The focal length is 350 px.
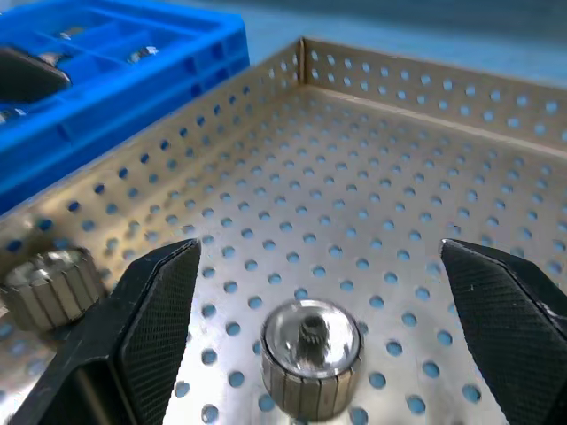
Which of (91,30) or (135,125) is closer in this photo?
(135,125)

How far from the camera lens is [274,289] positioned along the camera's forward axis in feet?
0.553

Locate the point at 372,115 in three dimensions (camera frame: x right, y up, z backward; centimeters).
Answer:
(7.2, 7.7, -26.8)

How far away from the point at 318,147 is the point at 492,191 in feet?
0.365

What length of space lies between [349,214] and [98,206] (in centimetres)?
14.1

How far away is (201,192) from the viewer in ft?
0.721

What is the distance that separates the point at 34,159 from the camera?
181 mm

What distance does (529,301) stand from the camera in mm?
66

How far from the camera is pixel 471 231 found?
18.3cm

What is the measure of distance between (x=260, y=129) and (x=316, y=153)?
0.052 m

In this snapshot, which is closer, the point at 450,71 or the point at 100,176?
the point at 100,176

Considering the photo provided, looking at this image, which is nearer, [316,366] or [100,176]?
[316,366]

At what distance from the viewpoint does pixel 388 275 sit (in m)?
0.171

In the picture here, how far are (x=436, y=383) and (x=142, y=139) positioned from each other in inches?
7.40

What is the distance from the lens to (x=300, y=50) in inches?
11.08

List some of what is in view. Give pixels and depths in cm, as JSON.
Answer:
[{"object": "roller", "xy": [312, 355], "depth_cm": 12.0}]

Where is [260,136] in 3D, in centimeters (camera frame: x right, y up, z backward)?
(-1.3, 5.8, -25.7)

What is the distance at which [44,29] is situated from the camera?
1.116ft
